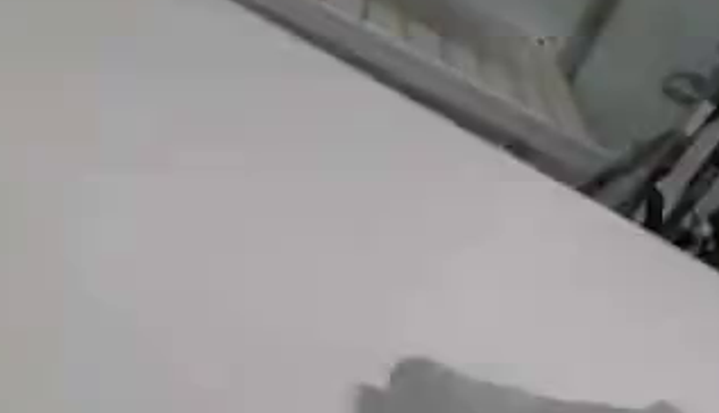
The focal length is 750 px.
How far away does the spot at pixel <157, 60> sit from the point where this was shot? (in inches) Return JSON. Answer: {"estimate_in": 17.8}
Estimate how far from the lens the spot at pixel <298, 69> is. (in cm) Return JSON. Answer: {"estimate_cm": 54.6}
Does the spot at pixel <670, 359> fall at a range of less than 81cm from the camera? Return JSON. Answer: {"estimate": true}
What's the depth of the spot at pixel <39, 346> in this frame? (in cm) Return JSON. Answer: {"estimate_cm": 24.4}
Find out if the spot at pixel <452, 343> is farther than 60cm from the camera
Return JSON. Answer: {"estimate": false}
